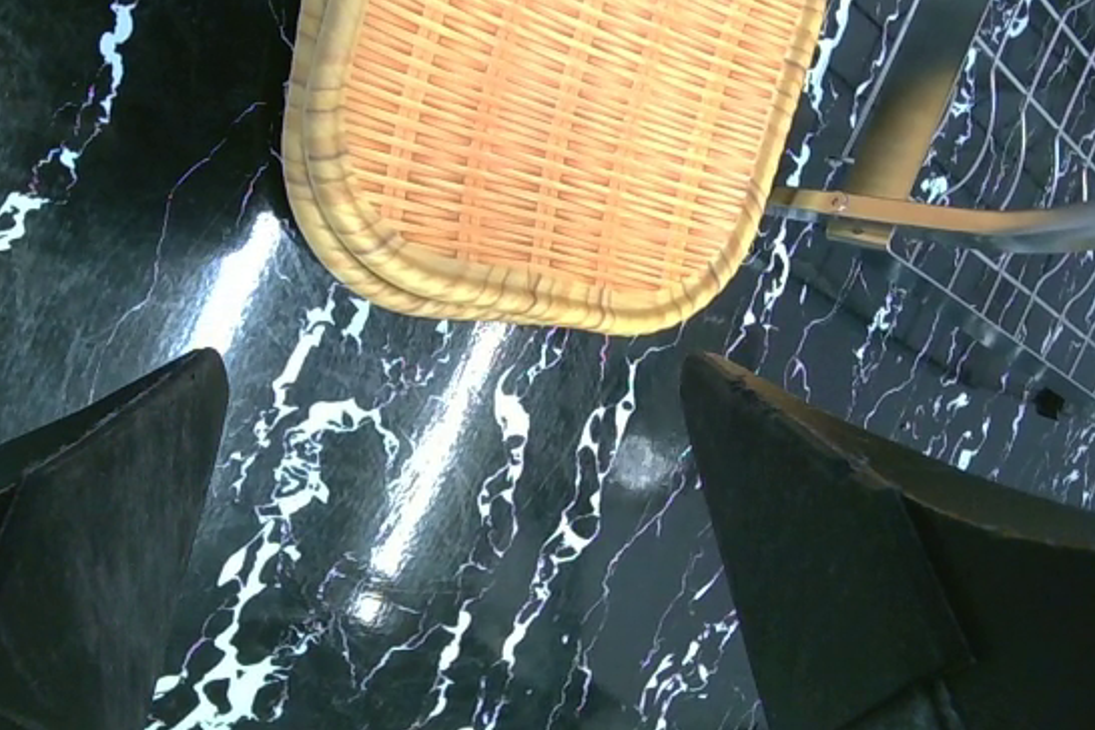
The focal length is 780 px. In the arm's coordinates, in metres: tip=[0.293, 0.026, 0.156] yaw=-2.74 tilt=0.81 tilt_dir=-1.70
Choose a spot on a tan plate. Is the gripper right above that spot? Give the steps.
Tan plate: at (570, 27)
Spot straight below the gripper: (269, 245)
Gap right in the picture ~ 0.108 m
Gap up in the picture ~ 0.078 m
Picture right, in the arm's axes = (cos(yaw), sin(yaw)) = (cos(-2.74), sin(-2.74)) = (-0.920, -0.391)
Picture up, in the arm's axes = (-sin(yaw), cos(yaw)) = (0.391, -0.920)
Move = gap right * picture right + gap up * picture up = 0.108 * (-0.920, -0.391) + 0.078 * (0.391, -0.920) = (-0.069, -0.114) m
Goal = tip + move = (0.293, 0.026) + (-0.069, -0.114) = (0.224, -0.088) m
Distance to move = sqrt((-0.069)**2 + (-0.114)**2) = 0.133 m
Lined up (within 0.02 m)? 0.133 >= 0.02, so no
